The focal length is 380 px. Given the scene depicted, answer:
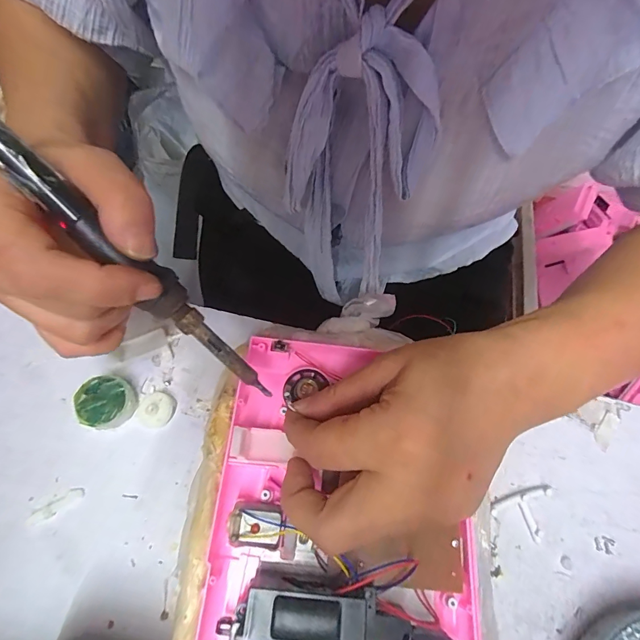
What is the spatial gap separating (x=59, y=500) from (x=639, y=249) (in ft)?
1.281

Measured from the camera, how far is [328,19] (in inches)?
6.82

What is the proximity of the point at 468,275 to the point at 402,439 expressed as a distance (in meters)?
0.354

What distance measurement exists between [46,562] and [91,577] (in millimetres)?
28

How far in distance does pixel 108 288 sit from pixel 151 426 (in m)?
0.131

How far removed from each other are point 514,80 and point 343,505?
211 mm

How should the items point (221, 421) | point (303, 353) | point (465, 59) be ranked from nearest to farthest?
point (465, 59)
point (221, 421)
point (303, 353)

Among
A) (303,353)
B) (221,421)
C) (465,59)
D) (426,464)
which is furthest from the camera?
(303,353)

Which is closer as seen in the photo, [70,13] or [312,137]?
[312,137]

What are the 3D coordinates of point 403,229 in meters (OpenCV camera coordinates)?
(0.060, -0.065, 0.271)

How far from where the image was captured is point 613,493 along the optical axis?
0.808 feet

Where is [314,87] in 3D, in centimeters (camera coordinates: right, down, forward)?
(-0.3, -11.2, 18.1)

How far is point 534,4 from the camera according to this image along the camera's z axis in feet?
0.511

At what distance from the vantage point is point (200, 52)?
0.572 ft

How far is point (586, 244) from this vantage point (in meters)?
0.667

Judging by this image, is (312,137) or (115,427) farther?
(115,427)

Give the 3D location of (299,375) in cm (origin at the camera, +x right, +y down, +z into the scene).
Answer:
(-1.2, 3.4, 23.0)

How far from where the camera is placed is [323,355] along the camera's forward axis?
9.23 inches

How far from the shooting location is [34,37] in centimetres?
24.5

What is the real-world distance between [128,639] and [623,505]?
30.7cm

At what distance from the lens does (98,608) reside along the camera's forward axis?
206mm

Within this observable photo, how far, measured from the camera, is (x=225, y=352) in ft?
0.626

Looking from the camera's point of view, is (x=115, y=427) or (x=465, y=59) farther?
(x=115, y=427)
